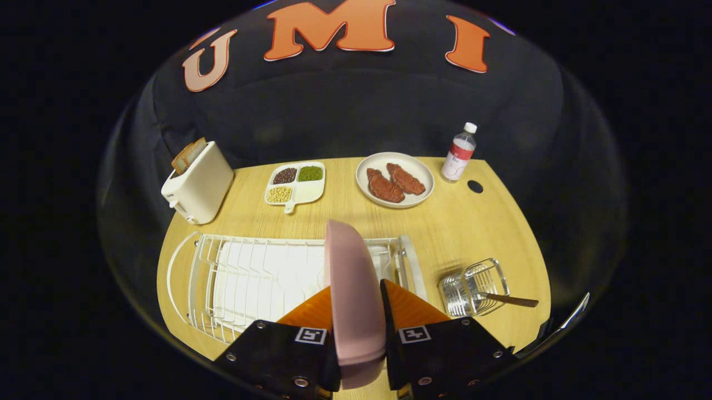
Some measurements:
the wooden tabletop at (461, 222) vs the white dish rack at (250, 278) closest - the white dish rack
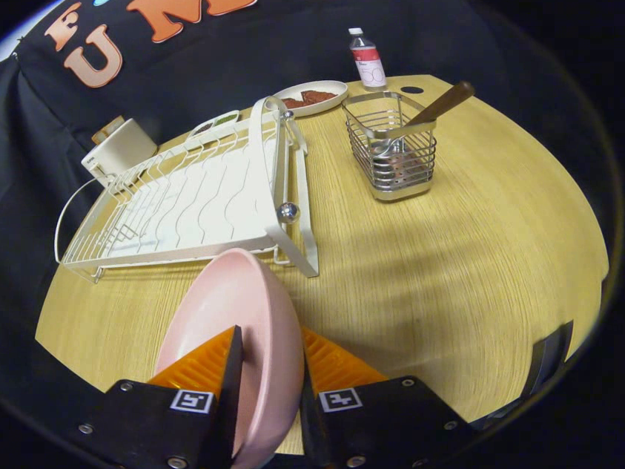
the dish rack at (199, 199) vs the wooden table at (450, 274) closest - the wooden table
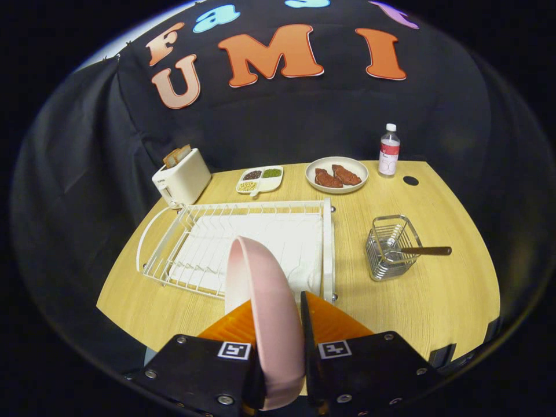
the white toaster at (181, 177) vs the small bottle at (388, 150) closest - the small bottle
